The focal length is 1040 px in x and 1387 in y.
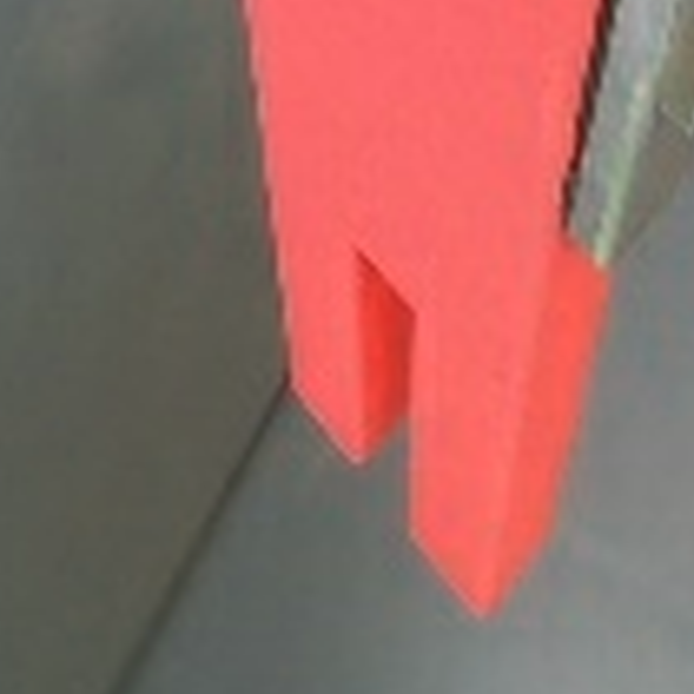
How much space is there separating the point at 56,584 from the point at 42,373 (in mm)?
58

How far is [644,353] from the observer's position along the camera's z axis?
45.9 cm

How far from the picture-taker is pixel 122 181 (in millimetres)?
407

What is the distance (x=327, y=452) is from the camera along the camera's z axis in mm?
447

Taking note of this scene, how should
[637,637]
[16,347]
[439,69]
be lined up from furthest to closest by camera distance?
[637,637], [16,347], [439,69]

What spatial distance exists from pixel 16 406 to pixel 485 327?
0.258 metres

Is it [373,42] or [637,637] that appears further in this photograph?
[637,637]

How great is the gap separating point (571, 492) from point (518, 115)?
1.055ft

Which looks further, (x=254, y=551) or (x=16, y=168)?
(x=254, y=551)

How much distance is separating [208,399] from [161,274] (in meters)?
0.043

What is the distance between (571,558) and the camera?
1.387ft

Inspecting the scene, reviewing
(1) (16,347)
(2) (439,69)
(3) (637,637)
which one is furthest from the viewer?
(3) (637,637)

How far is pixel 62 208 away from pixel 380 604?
0.555 ft

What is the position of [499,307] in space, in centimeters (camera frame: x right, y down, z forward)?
(2.3, -0.5, 15.8)

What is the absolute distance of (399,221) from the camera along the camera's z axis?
0.556 feet

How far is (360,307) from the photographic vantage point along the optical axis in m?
0.206

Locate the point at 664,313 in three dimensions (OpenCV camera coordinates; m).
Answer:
(0.143, -0.012, 0.467)

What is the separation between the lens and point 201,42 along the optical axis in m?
0.431

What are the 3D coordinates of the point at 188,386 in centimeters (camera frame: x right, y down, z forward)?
(-6.4, 1.1, 42.3)

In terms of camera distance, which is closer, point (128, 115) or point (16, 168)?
point (16, 168)

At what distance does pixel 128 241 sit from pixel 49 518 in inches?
3.32

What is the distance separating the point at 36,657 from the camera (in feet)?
1.261

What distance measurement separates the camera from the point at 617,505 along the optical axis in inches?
16.98
